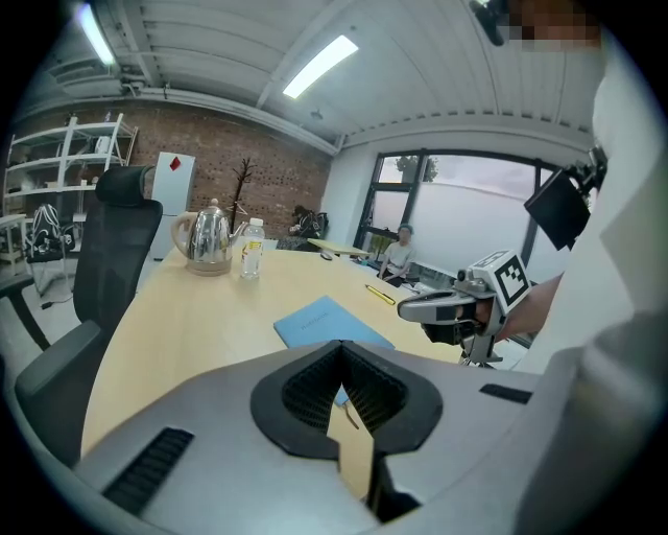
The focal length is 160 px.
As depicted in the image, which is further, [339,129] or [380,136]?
[339,129]

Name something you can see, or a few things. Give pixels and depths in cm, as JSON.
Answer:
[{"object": "notebook", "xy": [329, 325], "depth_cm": 32.8}]

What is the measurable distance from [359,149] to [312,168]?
110.9 centimetres

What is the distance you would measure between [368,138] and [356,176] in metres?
0.804

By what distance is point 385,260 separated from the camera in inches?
89.20

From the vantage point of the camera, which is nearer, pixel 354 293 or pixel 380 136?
pixel 354 293

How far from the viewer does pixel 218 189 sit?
2.248 metres

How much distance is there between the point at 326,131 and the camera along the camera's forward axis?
9.264 feet

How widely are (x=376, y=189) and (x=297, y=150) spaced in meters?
1.851

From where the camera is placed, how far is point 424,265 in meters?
2.229

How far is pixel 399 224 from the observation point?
2.646 m

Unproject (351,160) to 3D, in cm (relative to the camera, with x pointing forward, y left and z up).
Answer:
(302.3, -29.2, 228.5)

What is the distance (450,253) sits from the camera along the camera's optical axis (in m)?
1.956

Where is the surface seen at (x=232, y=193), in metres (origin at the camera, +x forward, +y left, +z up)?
(2.422, 1.926, 1.325)

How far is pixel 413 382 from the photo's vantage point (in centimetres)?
5.6

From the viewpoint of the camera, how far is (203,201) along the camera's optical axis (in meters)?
2.147

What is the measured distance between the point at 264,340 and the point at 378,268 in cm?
263.3

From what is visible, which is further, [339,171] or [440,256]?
[339,171]
